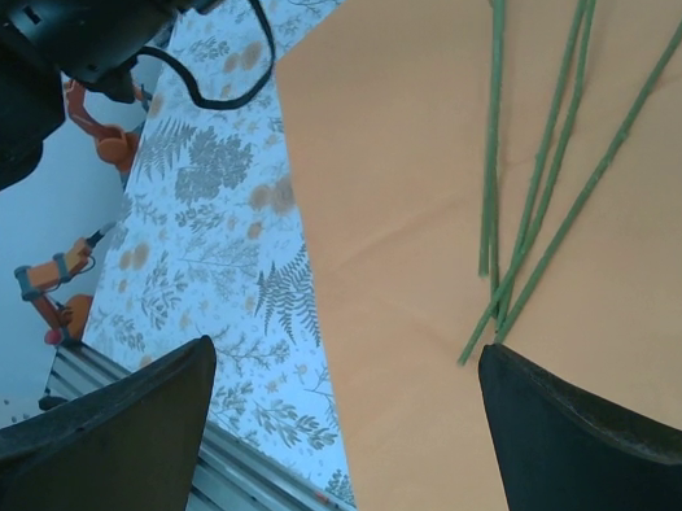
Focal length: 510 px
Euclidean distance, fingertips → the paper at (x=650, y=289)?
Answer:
24.6 centimetres
